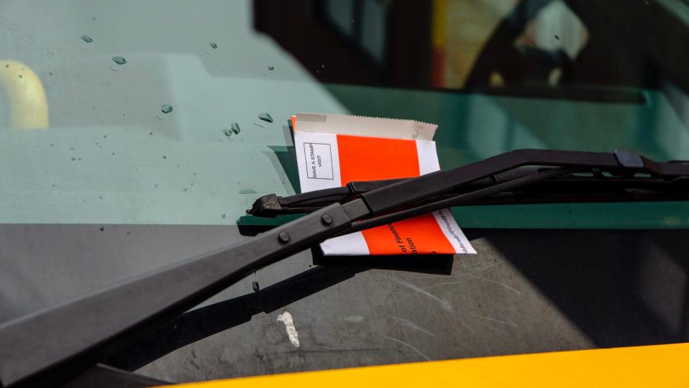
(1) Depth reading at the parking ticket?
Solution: 927 mm
